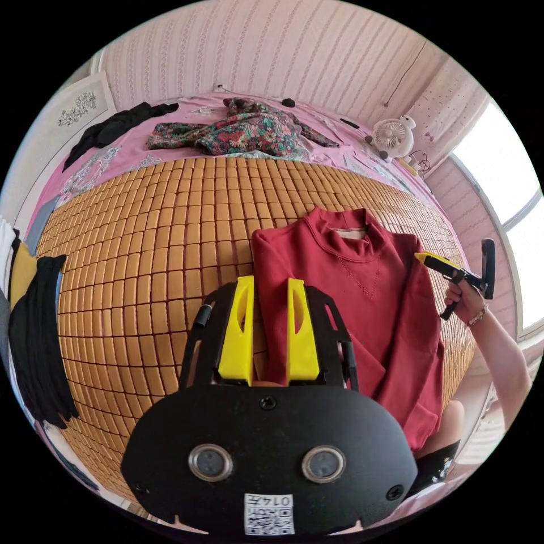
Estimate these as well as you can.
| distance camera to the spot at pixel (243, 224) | 24.0 centimeters |
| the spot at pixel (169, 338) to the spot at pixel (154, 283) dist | 7.5 centimeters |
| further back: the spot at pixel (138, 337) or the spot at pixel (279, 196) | the spot at pixel (279, 196) |
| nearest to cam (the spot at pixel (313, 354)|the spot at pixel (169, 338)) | the spot at pixel (313, 354) |
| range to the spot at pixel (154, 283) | 17.7 centimeters |
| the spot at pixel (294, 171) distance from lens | 32.6 centimeters |
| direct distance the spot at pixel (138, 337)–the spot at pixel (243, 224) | 22.0 centimeters |
